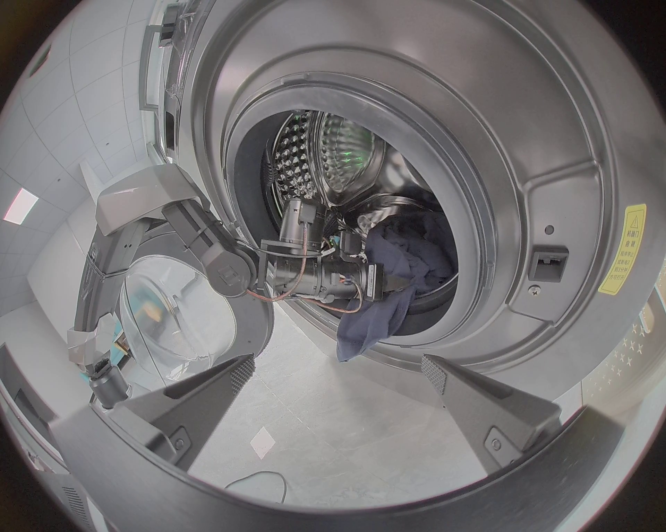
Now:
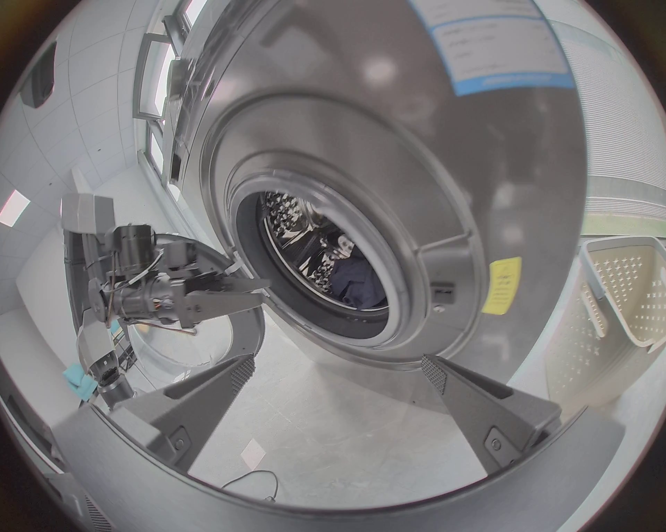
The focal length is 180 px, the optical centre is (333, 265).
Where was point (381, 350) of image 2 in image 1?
[421, 350]
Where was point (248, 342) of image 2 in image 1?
[254, 334]
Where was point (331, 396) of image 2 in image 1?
[346, 395]
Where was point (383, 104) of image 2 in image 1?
out of view
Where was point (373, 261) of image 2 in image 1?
[447, 207]
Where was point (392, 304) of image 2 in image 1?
[462, 285]
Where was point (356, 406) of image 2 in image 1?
[375, 408]
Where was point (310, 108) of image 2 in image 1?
out of view
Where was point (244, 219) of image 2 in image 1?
[245, 180]
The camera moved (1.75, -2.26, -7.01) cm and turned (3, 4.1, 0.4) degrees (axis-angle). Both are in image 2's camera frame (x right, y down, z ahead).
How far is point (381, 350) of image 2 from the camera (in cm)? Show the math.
Match in image 1: (421, 350)
Lens distortion: too large to triangulate
Depth ≈ 26.8 cm
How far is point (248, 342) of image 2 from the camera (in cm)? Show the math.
Match in image 1: (254, 334)
Lens distortion: too large to triangulate
Depth ≈ 42.1 cm
